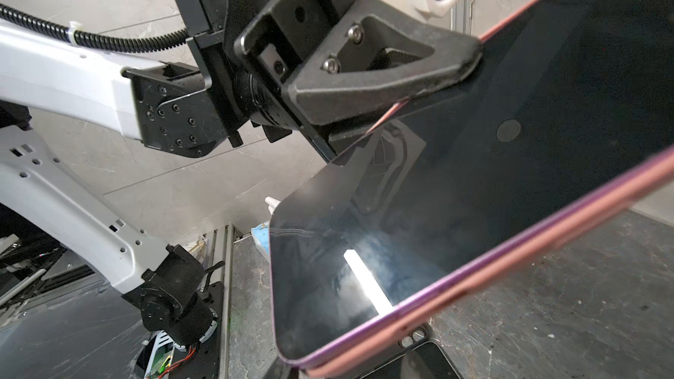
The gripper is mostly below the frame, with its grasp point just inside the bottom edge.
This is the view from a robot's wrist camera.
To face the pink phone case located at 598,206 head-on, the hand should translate 2.1 inches to the right and 2.6 inches up.
